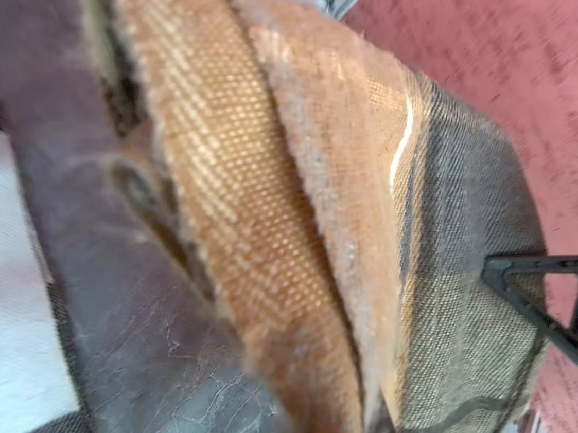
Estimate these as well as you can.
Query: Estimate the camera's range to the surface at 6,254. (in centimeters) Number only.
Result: 23.0
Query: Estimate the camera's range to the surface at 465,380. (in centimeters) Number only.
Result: 21.8
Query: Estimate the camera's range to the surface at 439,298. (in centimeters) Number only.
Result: 20.6
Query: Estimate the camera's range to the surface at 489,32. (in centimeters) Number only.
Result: 40.9
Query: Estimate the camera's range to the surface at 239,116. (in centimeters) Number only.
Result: 7.3
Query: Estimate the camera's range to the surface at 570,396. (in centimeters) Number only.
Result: 49.8
